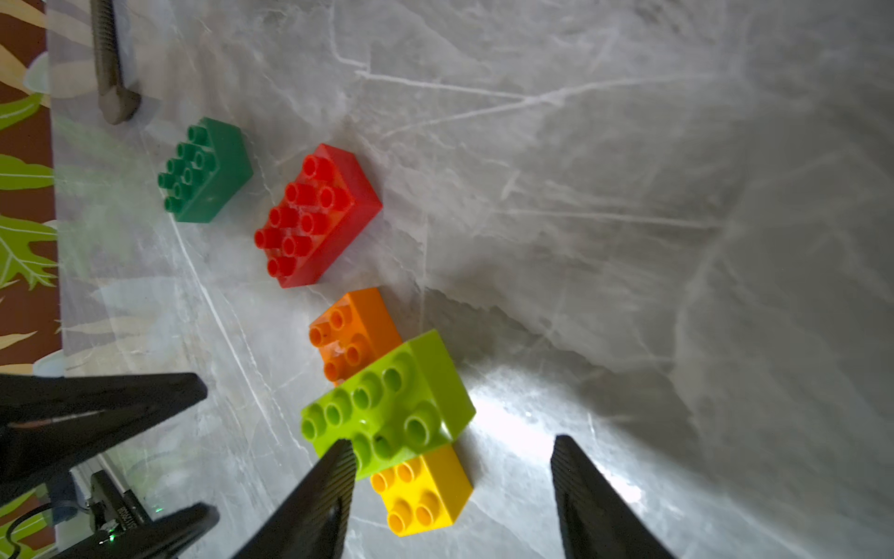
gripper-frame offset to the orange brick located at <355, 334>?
Left: 0.040 m, up: 0.007 m, forward: 0.049 m.
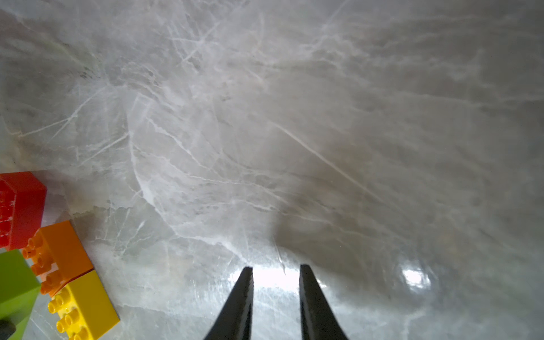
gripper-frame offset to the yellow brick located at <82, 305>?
Left: 0.152 m, down: 0.071 m, forward: 0.027 m.
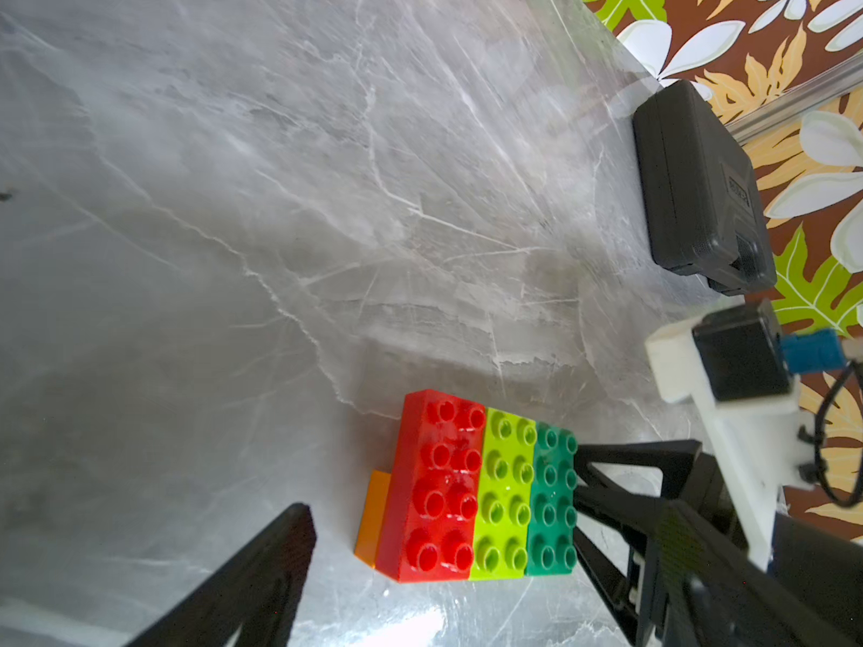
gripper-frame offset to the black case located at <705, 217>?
Right: 0.217 m, up: 0.011 m, forward: 0.300 m.
